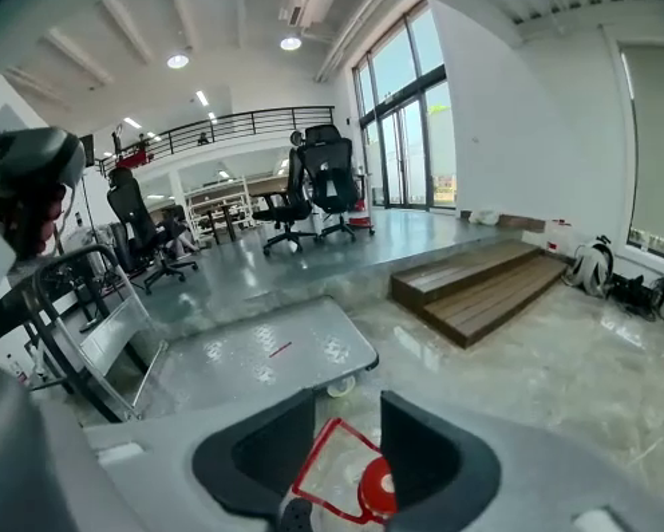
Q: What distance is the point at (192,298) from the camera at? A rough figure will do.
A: 132 cm
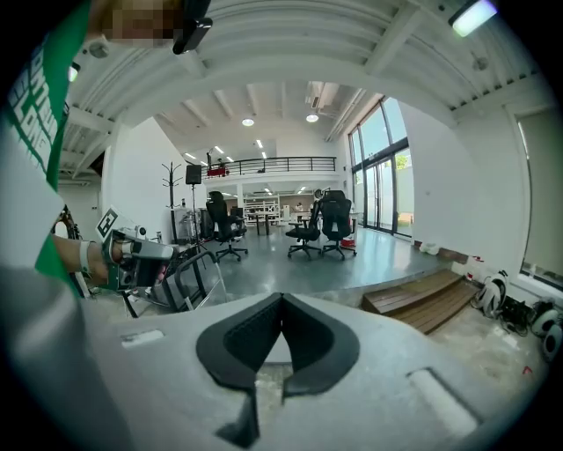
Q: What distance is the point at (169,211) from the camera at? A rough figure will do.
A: 295 cm
